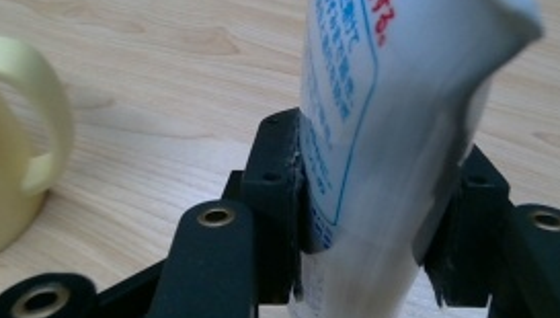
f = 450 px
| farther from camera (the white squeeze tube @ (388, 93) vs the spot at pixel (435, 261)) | The spot at pixel (435, 261). |
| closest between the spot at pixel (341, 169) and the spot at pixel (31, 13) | The spot at pixel (341, 169). |
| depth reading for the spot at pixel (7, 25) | 0.31 m. |
